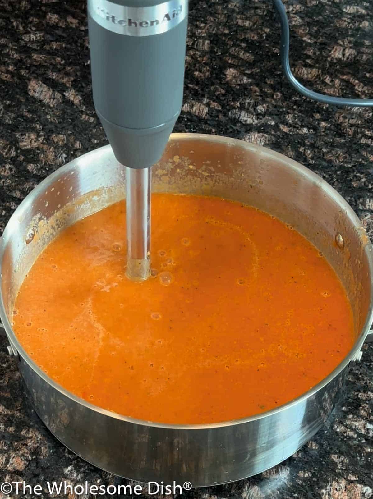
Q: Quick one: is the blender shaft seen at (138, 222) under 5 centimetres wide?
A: yes
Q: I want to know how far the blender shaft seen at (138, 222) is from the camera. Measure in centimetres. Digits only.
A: 92.6
